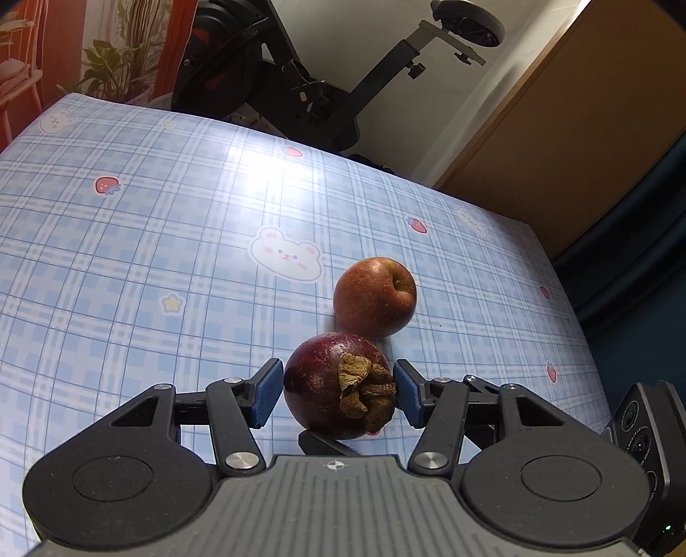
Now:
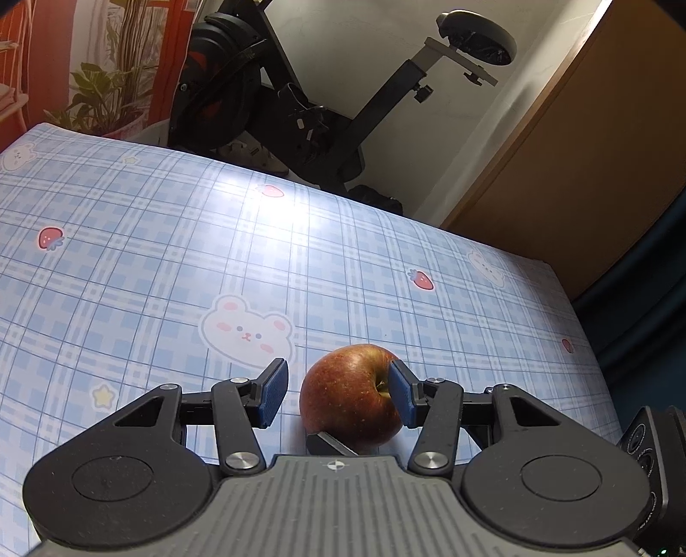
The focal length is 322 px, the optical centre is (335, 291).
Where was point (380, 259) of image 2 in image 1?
[383, 207]
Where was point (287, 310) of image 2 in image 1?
[315, 240]
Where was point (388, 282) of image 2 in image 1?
[390, 225]
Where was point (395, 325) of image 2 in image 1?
[397, 256]
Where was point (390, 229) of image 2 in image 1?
[390, 185]
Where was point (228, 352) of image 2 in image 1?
[273, 268]
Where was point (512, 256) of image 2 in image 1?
[495, 215]
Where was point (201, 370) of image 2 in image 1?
[253, 281]
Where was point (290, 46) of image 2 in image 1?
[289, 23]
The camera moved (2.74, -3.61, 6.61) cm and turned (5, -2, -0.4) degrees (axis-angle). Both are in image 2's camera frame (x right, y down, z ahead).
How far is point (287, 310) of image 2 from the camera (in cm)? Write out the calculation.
Match in image 1: (315, 240)
Lens distortion: small
Without the rotation = (315, 240) rotated by (-5, 2, 0.4) degrees = (327, 268)
Parallax in y = 268 - 310 = -42 px
Pixels from centre = 268 - 291 = -23 px
Depth = (focal length × move down - pixels from centre × move ahead) / parallax = (322 × (-3.61) - (-23) × 6.61) / (-42) = (-1162.42 - (-152.03)) / (-42) = -1010.39 / (-42) = 24.1 cm
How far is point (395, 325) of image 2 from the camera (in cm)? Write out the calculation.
Match in image 1: (397, 256)
Lens distortion: small
Without the rotation = (397, 256) rotated by (-5, 2, 0.4) degrees = (409, 285)
Parallax in y = 285 - 325 = -40 px
Pixels from centre = 285 - 291 = -6 px
Depth = (focal length × move down - pixels from centre × move ahead) / parallax = (322 × (-3.61) - (-6) × 6.61) / (-40) = (-1162.42 - (-39.66)) / (-40) = -1122.76 / (-40) = 28.1 cm
